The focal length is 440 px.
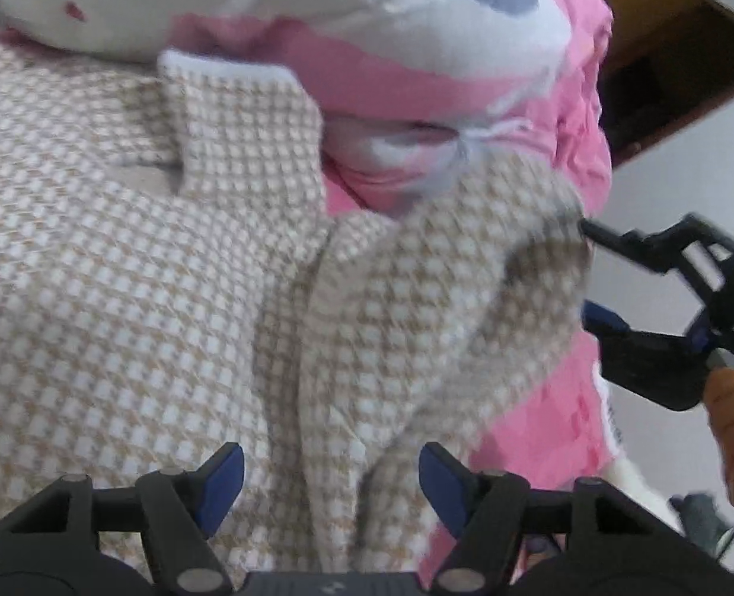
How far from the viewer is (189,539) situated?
0.212ft

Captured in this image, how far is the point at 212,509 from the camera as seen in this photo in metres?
0.099

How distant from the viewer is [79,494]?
0.240ft

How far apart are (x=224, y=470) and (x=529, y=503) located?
0.264ft

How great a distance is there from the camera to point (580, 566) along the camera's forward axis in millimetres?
55

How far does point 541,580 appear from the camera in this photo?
5.4 cm

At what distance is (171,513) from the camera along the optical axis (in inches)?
2.87

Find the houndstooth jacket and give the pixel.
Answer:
(50,274)

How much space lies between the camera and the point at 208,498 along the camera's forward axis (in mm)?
97

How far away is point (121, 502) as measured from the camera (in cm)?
7.9

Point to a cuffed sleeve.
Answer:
(247, 133)

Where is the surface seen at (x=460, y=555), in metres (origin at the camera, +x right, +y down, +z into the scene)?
(0.017, 0.042, 0.064)

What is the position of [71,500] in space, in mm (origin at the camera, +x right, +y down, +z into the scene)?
(-61, 41, 70)

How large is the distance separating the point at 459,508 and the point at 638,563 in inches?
2.09
